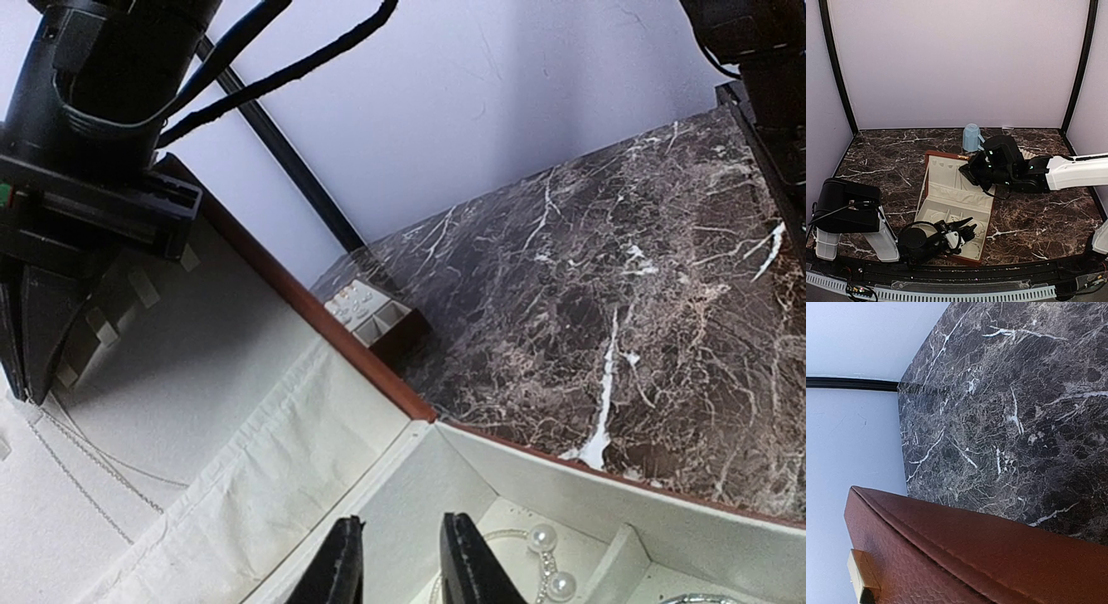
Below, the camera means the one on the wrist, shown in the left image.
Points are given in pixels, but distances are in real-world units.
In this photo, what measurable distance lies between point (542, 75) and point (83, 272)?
58.0 centimetres

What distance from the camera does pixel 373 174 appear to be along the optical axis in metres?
0.779

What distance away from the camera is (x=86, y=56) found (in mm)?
82

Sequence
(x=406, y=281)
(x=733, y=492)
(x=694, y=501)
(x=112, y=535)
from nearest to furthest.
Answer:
(x=694, y=501), (x=733, y=492), (x=112, y=535), (x=406, y=281)

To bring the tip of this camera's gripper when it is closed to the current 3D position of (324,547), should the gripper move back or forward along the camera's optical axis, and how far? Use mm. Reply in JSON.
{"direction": "back", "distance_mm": 18}

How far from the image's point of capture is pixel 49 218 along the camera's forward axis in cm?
9.7

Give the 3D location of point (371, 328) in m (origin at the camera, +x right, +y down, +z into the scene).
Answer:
(-0.019, 0.023, 0.400)

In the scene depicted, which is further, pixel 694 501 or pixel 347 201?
pixel 347 201

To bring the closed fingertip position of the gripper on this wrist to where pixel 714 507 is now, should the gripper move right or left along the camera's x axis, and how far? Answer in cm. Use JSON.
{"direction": "right", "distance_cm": 7.1}

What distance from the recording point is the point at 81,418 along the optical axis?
14.3 centimetres

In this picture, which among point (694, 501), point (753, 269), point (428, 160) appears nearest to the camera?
point (694, 501)

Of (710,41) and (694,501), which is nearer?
(694,501)

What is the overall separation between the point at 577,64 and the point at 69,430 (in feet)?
2.030

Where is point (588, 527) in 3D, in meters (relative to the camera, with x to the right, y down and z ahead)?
(0.073, 0.083, 0.135)

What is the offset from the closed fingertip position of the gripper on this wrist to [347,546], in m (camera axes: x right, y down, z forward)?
(-0.011, -0.006, -0.017)

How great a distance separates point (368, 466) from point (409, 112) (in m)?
0.609

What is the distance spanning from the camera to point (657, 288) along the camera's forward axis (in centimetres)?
22.9

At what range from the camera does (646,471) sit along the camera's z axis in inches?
5.89

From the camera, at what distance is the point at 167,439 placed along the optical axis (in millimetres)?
156

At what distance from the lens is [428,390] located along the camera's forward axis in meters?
0.302

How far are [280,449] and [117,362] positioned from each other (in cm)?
7.9

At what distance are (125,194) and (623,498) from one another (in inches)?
6.38

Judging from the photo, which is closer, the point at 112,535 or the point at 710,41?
the point at 112,535

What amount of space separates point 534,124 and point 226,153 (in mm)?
561

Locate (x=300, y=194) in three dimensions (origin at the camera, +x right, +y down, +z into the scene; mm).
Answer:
(-189, -225, 860)

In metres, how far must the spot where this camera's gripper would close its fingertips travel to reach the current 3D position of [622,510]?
0.065

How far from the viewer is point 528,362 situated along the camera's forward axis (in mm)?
258
